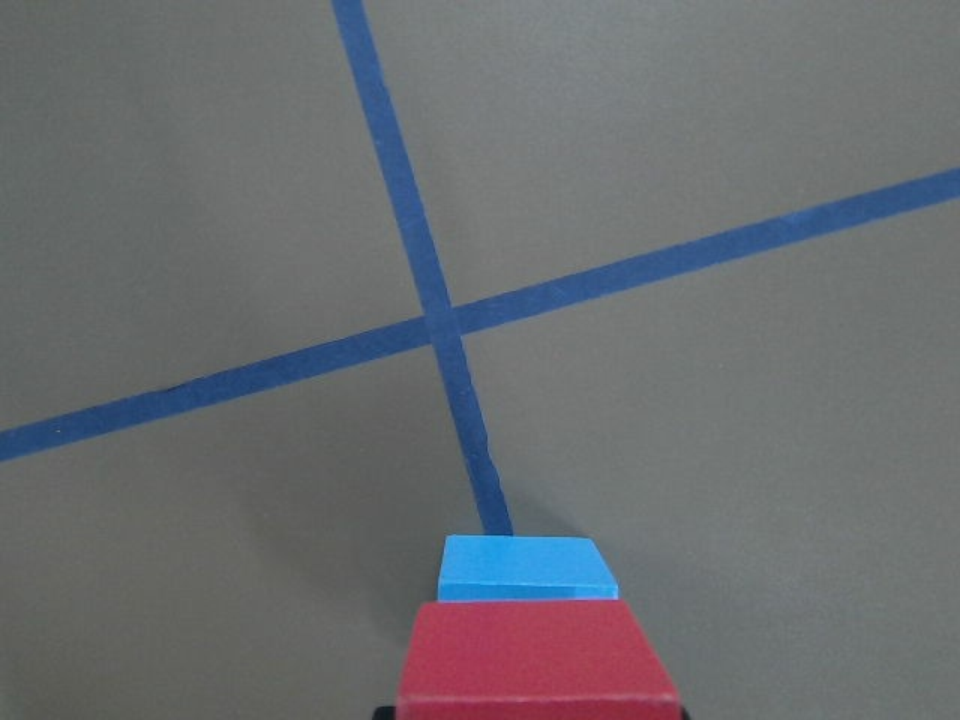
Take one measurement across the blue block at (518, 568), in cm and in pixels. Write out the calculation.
Actual span: about 4.9 cm
Opposite edges: (441, 568), (608, 568)
Apparent span = 608 - 441 = 167 px
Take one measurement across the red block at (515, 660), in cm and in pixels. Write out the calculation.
Actual span: about 4.8 cm
Opposite edges: (407, 660), (659, 660)
Apparent span = 659 - 407 = 252 px
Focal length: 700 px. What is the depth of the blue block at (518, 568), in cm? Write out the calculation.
Distance from the camera = focal length * actual span / apparent span = 700 * 4.9 / 167 = 20.5 cm
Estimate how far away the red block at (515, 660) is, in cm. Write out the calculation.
Distance from the camera = focal length * actual span / apparent span = 700 * 4.8 / 252 = 13.3 cm
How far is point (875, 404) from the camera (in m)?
0.237
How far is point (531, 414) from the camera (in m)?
0.238
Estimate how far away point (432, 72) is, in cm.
23.5
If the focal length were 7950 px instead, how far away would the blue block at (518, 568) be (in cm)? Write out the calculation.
Distance from the camera = focal length * actual span / apparent span = 7950 * 4.9 / 167 = 233.3 cm
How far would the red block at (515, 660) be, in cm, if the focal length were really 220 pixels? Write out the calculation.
Distance from the camera = focal length * actual span / apparent span = 220 * 4.8 / 252 = 4.2 cm
